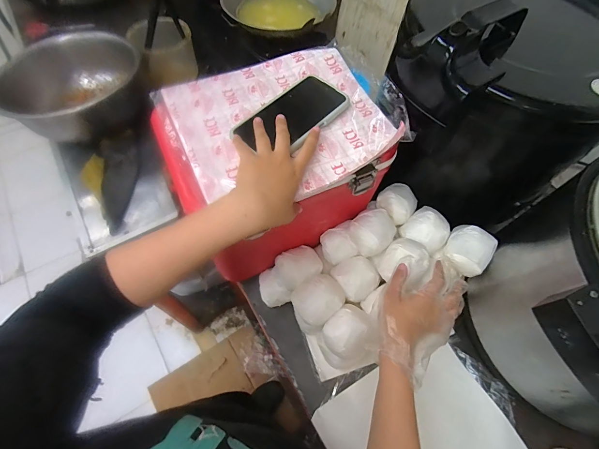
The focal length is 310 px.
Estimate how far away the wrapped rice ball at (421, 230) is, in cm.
55.4
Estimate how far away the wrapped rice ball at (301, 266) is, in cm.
54.8
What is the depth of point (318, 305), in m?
0.482
